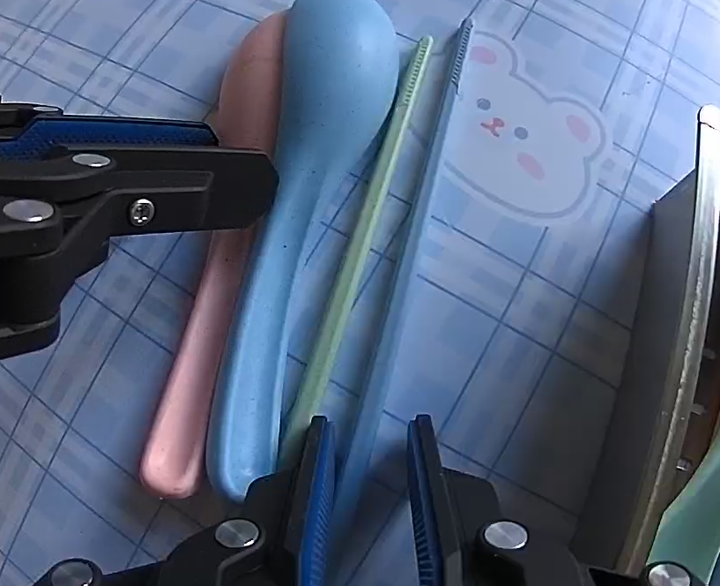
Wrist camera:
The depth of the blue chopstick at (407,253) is 5.5in.
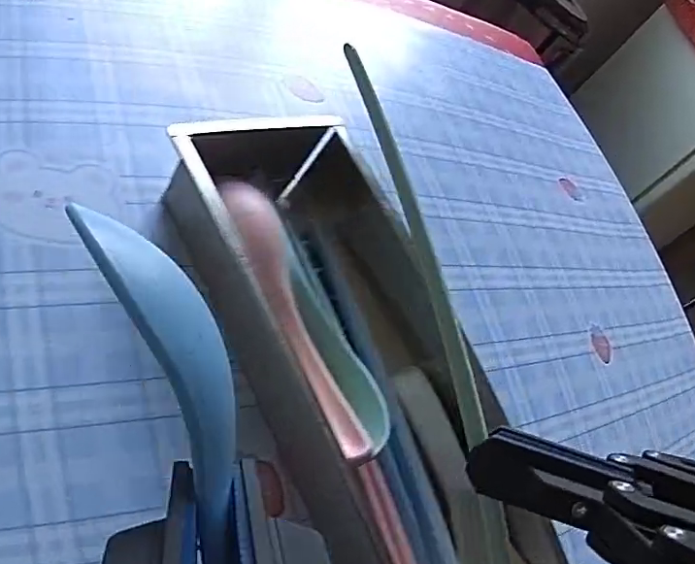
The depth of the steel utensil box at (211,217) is 10.2in.
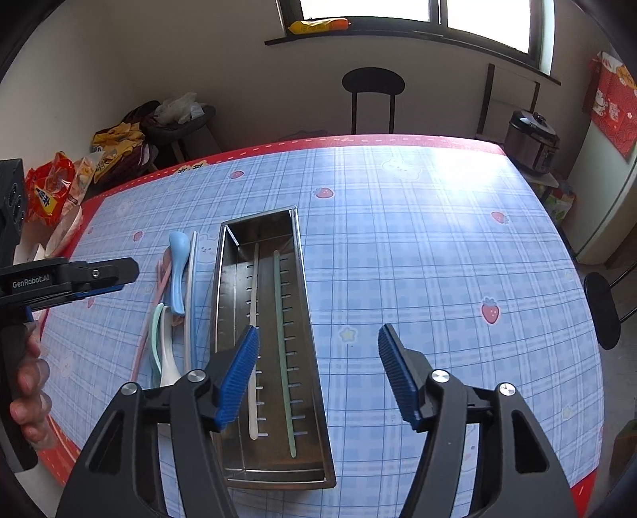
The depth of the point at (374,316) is 9.5in.
